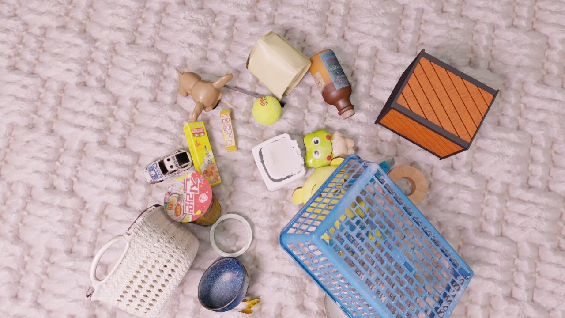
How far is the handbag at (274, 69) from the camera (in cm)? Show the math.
Endpoints: (254, 43), (298, 83)
True size ≈ 13.2 cm
Size in the image = √((298 - 254)² + (83 - 43)²) = 59 px
Focal length ≈ 410 px
Depth = focal length · true size / size in the image = 410 · 13.2 / 59 = 91.7 cm
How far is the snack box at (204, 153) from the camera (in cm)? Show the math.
Endpoints: (192, 122), (211, 185)
True size ≈ 14.8 cm
Size in the image = √((211 - 192)² + (185 - 122)²) = 66 px
Depth = focal length · true size / size in the image = 410 · 14.8 / 66 = 91.9 cm
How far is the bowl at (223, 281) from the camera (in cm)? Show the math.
Endpoints: (223, 257), (223, 311)
True size ≈ 11.3 cm
Size in the image = 311 - 257 = 54 px
Depth = focal length · true size / size in the image = 410 · 11.3 / 54 = 85.8 cm
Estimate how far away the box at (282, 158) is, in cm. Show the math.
Endpoints: (269, 138), (289, 183)
True size ≈ 10.6 cm
Size in the image = √((289 - 269)² + (183 - 138)²) = 49 px
Depth = focal length · true size / size in the image = 410 · 10.6 / 49 = 88.7 cm
